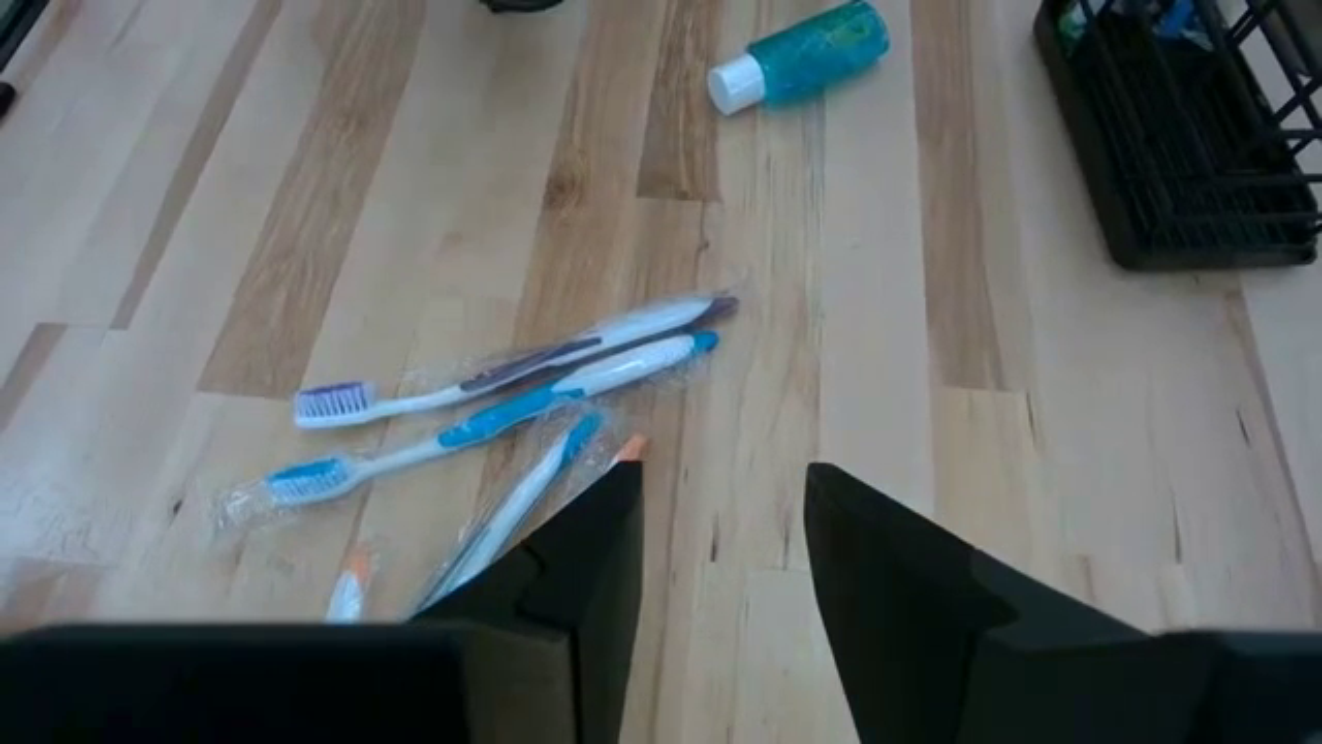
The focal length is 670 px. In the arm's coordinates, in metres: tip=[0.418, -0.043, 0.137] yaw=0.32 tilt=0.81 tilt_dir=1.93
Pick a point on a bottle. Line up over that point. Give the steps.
Bottle: at (829, 48)
Where the gripper would land: (706, 601)
Gap right in the image ≈ 0.066 m
Gap up in the image ≈ 0.253 m
Image right, in the arm's axes = (cos(yaw), sin(yaw)) = (cos(0.32), sin(0.32)) = (0.949, 0.315)
Image up, in the arm's axes = (-sin(yaw), cos(yaw)) = (-0.315, 0.949)
Move = gap right × image right + gap up × image up = 0.066 × (0.949, 0.315) + 0.253 × (-0.315, 0.949) = (-0.017, 0.261) m
New position = tip + move = (0.418, -0.043) + (-0.017, 0.261) = (0.401, 0.218) m
Distance to move = √((-0.017)² + 0.261²) = 0.262 m
Lined up before moving (within 0.02 m)? 0.262 ≥ 0.02, so no
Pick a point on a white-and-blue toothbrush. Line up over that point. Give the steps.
White-and-blue toothbrush: at (323, 478)
Where the gripper would land: (706, 601)
Gap right in the image ≈ -0.144 m
Gap up in the image ≈ 0.042 m
Image right, in the arm's axes = (cos(yaw), sin(yaw)) = (cos(0.32), sin(0.32)) = (0.949, 0.315)
Image up, in the arm's axes = (-sin(yaw), cos(yaw)) = (-0.315, 0.949)
Move = gap right × image right + gap up × image up = -0.144 × (0.949, 0.315) + 0.042 × (-0.315, 0.949) = (-0.150, -0.006) m
New position = tip + move = (0.418, -0.043) + (-0.150, -0.006) = (0.268, -0.049) m
Distance to move = √((-0.150)² + (-0.006)²) = 0.150 m
Lined up before moving (within 0.02 m)? 0.150 ≥ 0.02, so no
